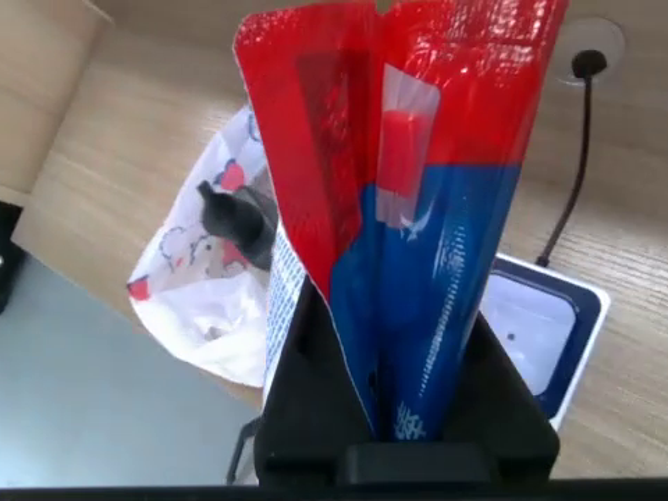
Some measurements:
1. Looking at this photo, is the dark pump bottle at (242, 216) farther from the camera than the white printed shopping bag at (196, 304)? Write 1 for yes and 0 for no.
0
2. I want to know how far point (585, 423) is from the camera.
32.2 cm
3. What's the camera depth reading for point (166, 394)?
136.7 cm
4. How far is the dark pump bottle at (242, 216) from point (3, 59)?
46.2 cm
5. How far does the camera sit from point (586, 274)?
33.9 cm
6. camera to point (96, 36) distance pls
61.8 cm
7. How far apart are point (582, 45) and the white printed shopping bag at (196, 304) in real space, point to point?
39.5 cm
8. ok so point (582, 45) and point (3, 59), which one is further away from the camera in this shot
Point (3, 59)
